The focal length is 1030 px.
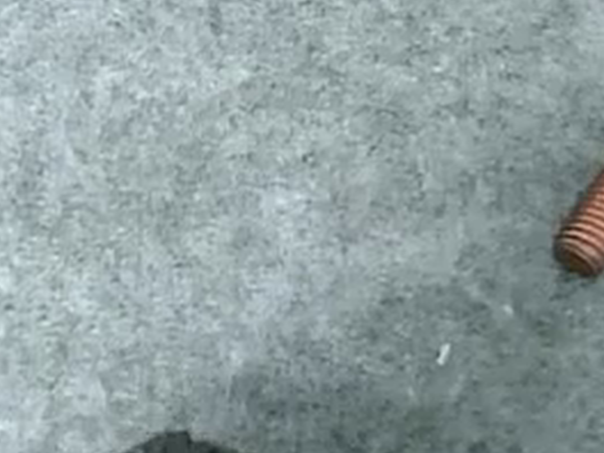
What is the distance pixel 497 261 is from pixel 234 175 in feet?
0.153

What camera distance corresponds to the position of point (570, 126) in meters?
0.183

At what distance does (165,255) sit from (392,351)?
0.041m

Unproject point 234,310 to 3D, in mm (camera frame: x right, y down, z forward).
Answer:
(-11, 14, 168)

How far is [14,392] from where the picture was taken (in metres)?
0.162

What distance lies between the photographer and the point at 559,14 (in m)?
0.192

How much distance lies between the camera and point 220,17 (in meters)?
0.192

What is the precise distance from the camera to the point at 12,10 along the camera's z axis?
192 mm

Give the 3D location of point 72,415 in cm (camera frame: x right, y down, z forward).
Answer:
(-3.6, 3.0, 16.1)

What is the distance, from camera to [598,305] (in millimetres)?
169

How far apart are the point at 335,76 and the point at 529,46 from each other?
35mm

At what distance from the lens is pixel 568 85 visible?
7.32 inches

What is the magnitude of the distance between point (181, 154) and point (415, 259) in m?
0.044

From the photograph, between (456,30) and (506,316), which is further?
(456,30)

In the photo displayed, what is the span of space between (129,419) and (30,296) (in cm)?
2.7

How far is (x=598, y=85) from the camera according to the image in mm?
186

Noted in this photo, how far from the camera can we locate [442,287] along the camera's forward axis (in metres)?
0.170

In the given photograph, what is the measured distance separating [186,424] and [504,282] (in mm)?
57

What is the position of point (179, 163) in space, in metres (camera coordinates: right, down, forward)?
(-0.021, -0.011, 0.179)
